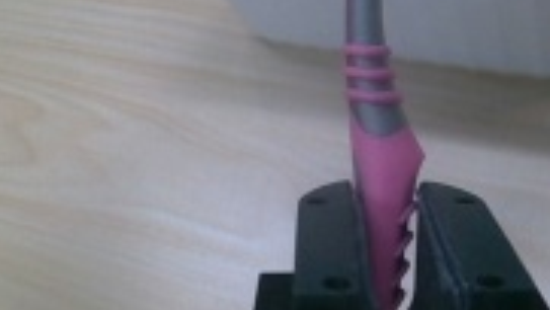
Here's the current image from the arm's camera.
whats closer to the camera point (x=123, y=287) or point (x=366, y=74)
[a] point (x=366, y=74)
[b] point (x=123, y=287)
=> a
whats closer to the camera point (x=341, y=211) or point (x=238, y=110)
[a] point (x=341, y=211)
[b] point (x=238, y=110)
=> a
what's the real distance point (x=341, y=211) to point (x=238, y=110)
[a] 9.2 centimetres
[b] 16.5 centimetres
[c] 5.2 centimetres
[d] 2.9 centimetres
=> b
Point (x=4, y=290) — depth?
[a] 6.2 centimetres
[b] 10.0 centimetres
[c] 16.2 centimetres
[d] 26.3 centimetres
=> d
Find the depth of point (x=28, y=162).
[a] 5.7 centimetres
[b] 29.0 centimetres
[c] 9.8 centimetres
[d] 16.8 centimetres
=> b
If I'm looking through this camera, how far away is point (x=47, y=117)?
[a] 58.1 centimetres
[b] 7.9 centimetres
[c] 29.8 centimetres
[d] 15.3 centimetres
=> c
